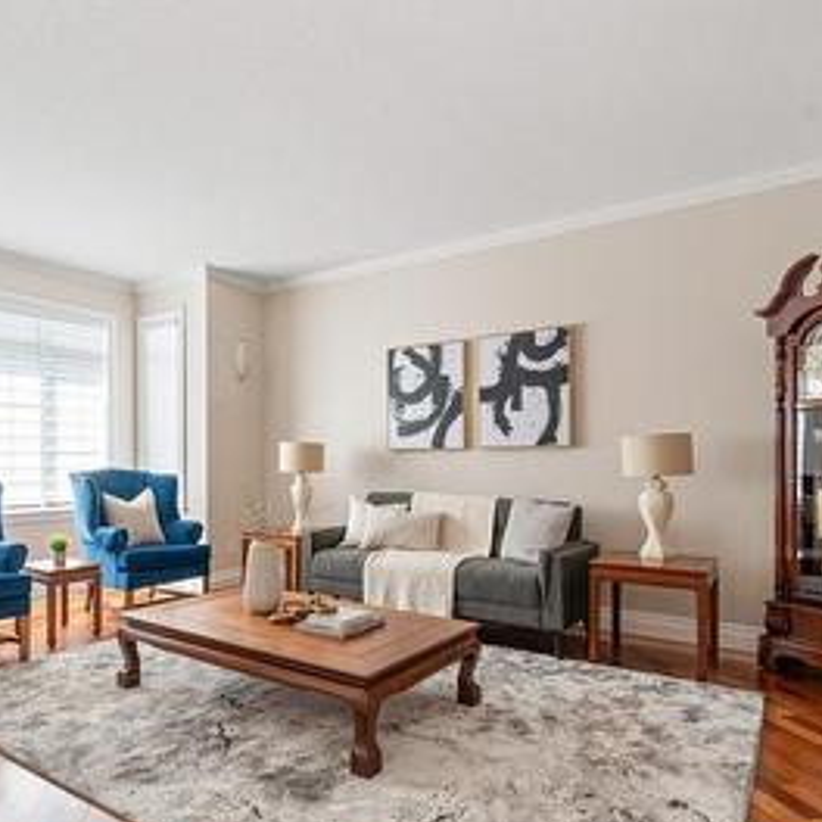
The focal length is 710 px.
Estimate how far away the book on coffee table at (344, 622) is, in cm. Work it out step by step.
Opposite edges: (297, 629), (380, 613)
Real span: about 34.6 cm
Span in the image = sqrt((380 - 297)^2 + (629 - 613)^2) = 85 px
Depth = focal length * real span / span in the image = 710 * 34.6 / 85 = 289.0 cm
